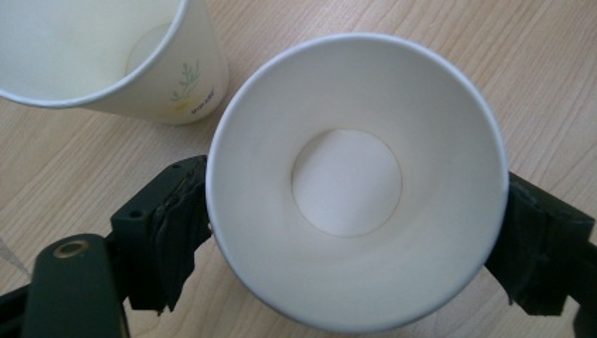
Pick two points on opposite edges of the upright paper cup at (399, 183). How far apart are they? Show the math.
True size ≈ 6.9 cm
Edges: (206, 183), (507, 183)
Size in pixels = 507 − 206 = 301 px
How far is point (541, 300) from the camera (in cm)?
6.6
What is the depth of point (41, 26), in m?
0.108
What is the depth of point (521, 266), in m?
0.067
